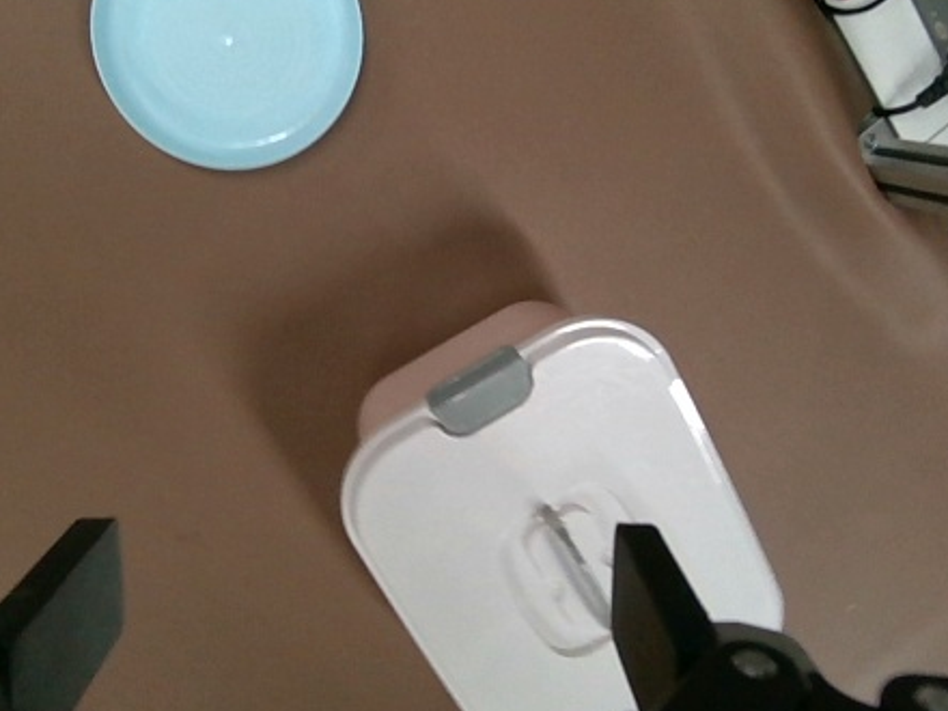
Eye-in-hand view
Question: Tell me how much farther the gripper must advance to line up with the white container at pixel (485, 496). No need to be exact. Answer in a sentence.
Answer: Only counting the approach direction, the white container at pixel (485, 496) is forward of the fingertip plane by 37 cm.

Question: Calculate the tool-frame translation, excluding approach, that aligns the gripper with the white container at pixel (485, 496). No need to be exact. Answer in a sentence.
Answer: Aligning the claw with the white container at pixel (485, 496) in the gripper's frame takes 5 cm right and 13 cm down.

